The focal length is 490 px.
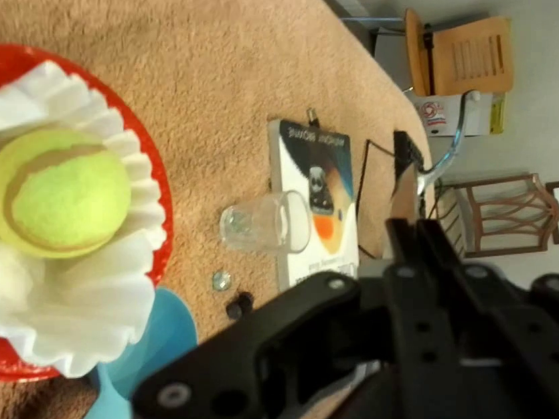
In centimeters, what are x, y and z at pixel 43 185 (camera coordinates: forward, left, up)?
(22.3, 10.2, 1.1)

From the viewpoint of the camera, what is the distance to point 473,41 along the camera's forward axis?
8.374ft

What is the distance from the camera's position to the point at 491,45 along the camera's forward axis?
2.51 meters

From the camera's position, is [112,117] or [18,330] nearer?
[18,330]

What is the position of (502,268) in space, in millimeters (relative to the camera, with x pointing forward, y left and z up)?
(2615, -1225, -323)

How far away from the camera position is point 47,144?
0.760 feet

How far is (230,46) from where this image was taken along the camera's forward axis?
0.44 m

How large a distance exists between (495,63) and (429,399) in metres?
2.79

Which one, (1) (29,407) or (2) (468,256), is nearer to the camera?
(1) (29,407)

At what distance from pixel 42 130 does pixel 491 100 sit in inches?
107.69

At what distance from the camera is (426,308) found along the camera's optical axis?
102mm

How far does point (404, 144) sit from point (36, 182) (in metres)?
0.67

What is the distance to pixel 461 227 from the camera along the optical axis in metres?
2.67

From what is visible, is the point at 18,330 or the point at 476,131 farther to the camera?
the point at 476,131

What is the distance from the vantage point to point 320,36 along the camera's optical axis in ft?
1.95

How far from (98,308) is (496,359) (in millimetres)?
202

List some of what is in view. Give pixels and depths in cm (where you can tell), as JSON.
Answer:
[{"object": "peach towel", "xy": [216, 83], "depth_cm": 41.9}, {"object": "slatted wooden chair", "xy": [478, 55], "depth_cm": 254.3}, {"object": "yellow-green tennis ball", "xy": [69, 199], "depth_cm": 22.7}, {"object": "dark wooden dining chair", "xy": [549, 213], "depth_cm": 247.6}, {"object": "blue measuring cup", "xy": [159, 334], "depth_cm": 32.9}, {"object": "metal spoon", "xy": [404, 195]}]

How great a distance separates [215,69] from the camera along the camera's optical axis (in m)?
0.42
